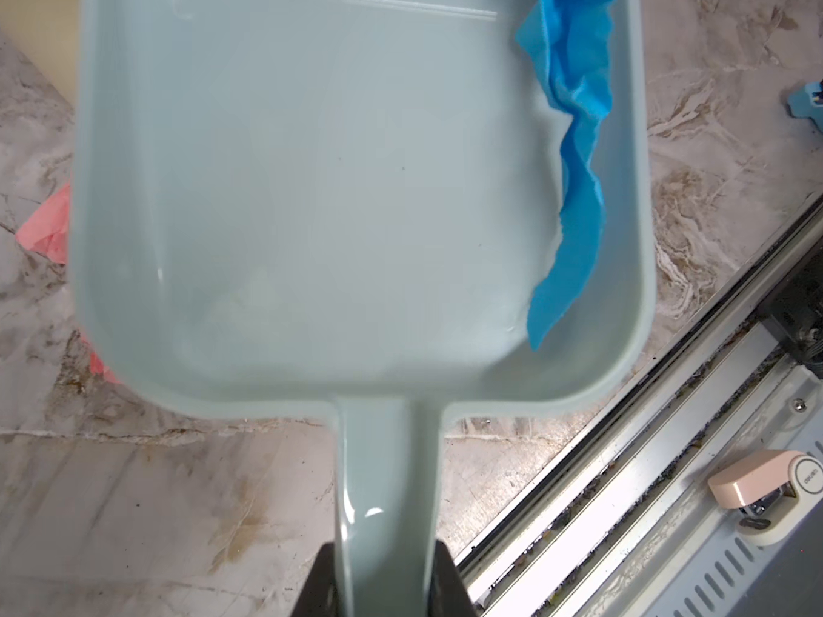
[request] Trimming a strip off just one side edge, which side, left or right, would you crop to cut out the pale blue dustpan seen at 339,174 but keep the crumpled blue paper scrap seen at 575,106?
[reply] left
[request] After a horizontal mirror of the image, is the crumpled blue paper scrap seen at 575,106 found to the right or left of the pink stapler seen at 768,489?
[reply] right
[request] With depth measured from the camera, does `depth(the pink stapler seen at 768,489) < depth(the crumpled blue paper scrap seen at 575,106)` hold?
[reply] no
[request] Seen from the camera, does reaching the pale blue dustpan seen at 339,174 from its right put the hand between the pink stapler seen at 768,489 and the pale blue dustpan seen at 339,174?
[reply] yes
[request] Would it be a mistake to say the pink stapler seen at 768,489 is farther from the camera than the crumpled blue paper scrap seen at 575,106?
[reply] no
